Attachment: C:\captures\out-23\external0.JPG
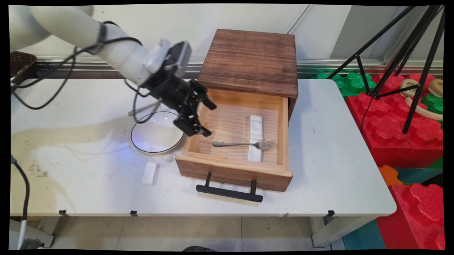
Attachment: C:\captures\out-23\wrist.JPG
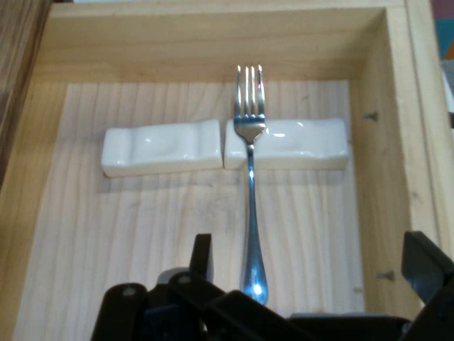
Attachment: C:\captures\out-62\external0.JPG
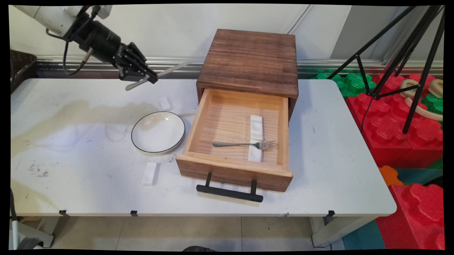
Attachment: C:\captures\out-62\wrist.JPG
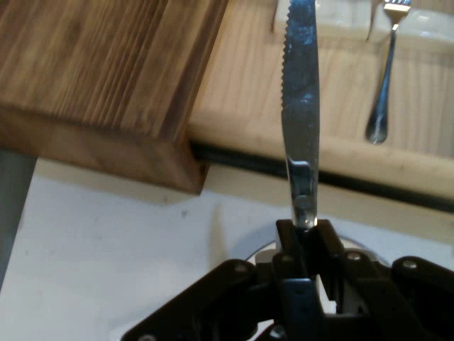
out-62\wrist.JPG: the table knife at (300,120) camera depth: 16.2 cm
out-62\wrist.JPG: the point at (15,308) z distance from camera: 44.2 cm
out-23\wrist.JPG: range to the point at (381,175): 31.4 cm
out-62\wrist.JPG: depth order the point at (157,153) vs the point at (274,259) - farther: the point at (157,153)
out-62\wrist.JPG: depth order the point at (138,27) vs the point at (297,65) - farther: the point at (138,27)
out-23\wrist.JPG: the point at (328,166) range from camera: 36.7 cm
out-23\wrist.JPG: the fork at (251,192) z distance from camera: 35.6 cm
